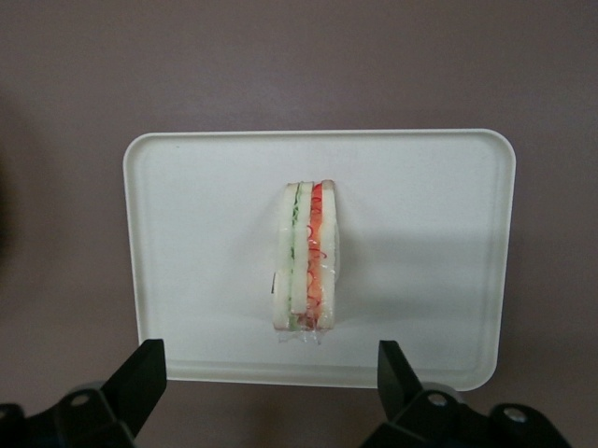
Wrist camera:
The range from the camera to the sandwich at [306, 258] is 30.2 centimetres.
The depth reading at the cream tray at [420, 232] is 35.9 centimetres.
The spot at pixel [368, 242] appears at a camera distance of 36.5 centimetres.
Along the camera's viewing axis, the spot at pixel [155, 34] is 34.9 centimetres out.
